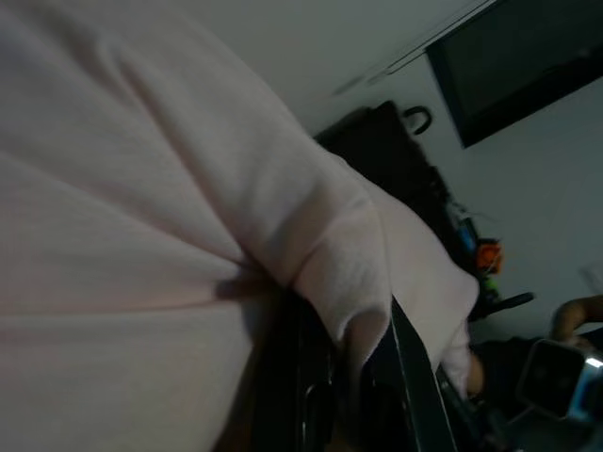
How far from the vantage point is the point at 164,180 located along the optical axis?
0.237 ft

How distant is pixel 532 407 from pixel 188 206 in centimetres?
21.4

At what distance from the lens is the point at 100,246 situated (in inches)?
2.64

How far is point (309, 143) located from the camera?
0.09 m

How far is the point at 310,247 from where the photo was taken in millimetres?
77

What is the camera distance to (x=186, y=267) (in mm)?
77

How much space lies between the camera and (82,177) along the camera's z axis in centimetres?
6.6

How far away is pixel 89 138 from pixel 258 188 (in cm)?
3.2

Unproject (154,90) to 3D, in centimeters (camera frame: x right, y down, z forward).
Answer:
(-2.8, -2.5, 7.2)

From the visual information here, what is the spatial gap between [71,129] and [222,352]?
4.9 cm

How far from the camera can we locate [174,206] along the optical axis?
7.4cm

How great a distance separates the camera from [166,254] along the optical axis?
0.07 metres

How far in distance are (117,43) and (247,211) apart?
0.04 meters

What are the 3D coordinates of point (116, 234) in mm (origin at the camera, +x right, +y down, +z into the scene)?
(-34, 2, 69)

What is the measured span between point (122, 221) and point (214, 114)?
27 mm

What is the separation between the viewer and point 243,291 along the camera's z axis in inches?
3.25

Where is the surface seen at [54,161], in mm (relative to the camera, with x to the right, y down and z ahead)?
(-42, -11, 64)

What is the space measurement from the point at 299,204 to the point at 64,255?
0.141ft
